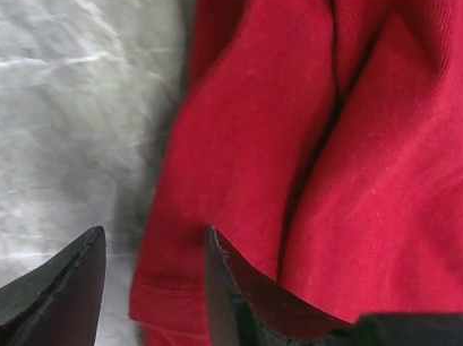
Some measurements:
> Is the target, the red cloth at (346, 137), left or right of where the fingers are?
right
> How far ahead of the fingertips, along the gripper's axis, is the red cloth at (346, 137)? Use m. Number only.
0.031
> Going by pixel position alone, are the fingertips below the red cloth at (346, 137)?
yes
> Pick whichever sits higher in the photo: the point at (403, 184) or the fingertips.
the point at (403, 184)
